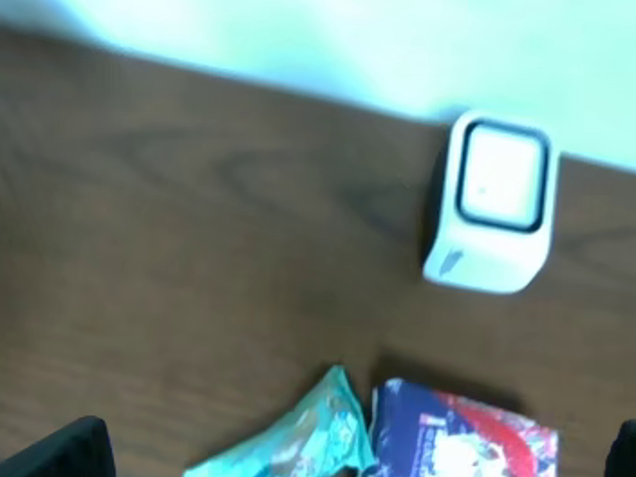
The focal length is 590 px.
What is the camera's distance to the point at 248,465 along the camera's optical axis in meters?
0.368

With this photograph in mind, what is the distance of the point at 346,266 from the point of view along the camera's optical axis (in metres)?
0.464

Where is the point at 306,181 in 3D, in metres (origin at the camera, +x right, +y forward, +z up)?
(-0.009, 0.494, 0.047)

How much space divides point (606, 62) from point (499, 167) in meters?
0.124

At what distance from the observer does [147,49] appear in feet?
1.697

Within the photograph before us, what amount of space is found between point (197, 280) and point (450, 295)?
0.646 feet

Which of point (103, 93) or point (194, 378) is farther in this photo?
point (103, 93)

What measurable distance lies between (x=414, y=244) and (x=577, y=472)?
21.1 cm

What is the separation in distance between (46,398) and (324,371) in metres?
0.185

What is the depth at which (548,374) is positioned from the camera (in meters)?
0.448

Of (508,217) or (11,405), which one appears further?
(508,217)

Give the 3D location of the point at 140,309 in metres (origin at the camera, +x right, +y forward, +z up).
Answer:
(-0.126, 0.425, -0.051)

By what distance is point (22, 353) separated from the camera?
0.402 m

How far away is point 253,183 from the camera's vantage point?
485 millimetres

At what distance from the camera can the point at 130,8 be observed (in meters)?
0.479

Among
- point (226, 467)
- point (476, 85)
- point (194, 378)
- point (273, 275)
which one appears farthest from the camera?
point (476, 85)

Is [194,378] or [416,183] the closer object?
[194,378]

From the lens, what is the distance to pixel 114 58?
0.520m

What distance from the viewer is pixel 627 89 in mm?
464

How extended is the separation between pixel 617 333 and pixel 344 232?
24.4 centimetres

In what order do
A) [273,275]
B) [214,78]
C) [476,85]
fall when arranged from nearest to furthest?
[273,275] < [476,85] < [214,78]

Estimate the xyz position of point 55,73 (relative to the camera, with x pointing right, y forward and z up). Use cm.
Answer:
(-21.8, 50.5, 13.8)

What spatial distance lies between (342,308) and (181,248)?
13.0 centimetres
